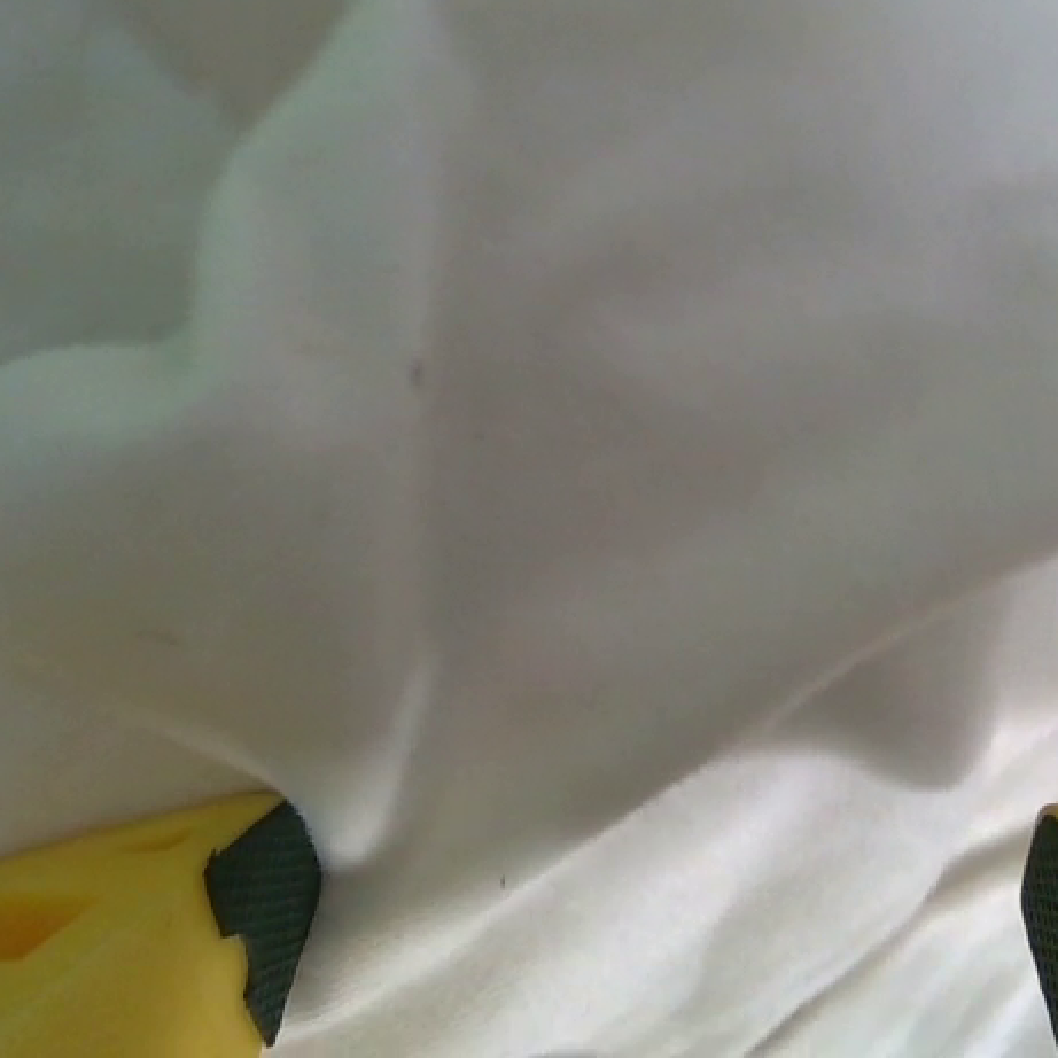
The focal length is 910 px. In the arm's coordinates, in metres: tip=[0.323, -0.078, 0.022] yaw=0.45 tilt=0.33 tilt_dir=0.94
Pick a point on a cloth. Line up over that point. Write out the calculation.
Cloth: pixel (678, 437)
Spot straight below the gripper: (644, 806)
Offset right in the image ≈ 0.003 m
Offset up in the image ≈ 0.042 m
Image right, in the arm's axes = (cos(yaw), sin(yaw)) = (cos(0.45), sin(0.45)) = (0.900, 0.435)
Image up, in the arm's axes = (-sin(yaw), cos(yaw)) = (-0.435, 0.900)
Move = offset right × image right + offset up × image up = 0.003 × (0.900, 0.435) + 0.042 × (-0.435, 0.900) = (-0.016, 0.039) m
Target = tip + move = (0.323, -0.078) + (-0.016, 0.039) = (0.307, -0.039) m
Distance to move = √((-0.016)² + 0.039²) = 0.042 m
Lined up before the move (within 0.02 m)? 0.042 ≥ 0.02, so no
